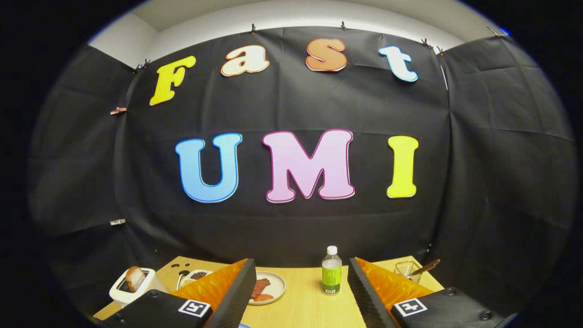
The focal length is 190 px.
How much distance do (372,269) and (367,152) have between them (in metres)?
0.69

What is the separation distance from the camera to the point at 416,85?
0.73m

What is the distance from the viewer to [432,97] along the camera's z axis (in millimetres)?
723

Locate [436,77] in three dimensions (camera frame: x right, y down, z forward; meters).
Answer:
(0.774, -0.595, 0.726)

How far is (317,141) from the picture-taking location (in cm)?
74.0

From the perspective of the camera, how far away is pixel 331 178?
0.72 meters

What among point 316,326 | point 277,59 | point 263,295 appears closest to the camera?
point 316,326

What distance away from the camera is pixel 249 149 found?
2.475 feet

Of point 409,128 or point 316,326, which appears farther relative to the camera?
point 409,128

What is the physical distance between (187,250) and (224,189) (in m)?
0.46

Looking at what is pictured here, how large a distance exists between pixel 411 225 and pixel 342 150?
1.672 feet

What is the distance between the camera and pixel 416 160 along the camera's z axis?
2.345 feet

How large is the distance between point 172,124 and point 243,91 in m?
0.39

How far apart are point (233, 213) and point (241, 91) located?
0.61 metres

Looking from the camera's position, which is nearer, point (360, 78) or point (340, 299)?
point (340, 299)

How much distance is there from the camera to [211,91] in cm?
78.9

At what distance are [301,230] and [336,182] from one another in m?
0.26

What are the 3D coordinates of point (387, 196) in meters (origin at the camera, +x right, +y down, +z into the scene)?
(0.399, 0.147, 0.715)

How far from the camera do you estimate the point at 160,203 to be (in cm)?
78.9

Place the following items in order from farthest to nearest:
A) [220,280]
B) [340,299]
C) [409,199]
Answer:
[409,199]
[340,299]
[220,280]

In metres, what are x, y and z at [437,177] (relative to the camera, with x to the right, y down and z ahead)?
(0.687, 0.047, 0.709)

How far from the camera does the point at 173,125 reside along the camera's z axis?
0.79 m

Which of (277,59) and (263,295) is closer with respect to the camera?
(263,295)
